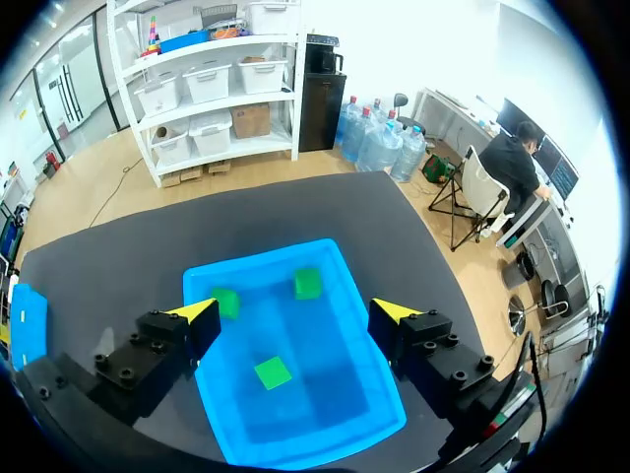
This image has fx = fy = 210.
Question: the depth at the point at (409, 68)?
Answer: It's about 133.6 centimetres away.

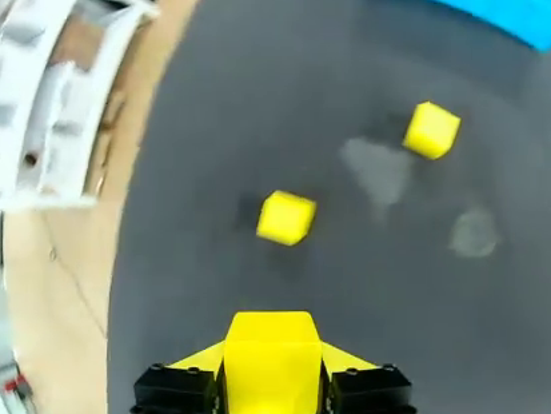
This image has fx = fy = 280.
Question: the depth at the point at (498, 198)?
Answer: It's about 19.0 centimetres away.

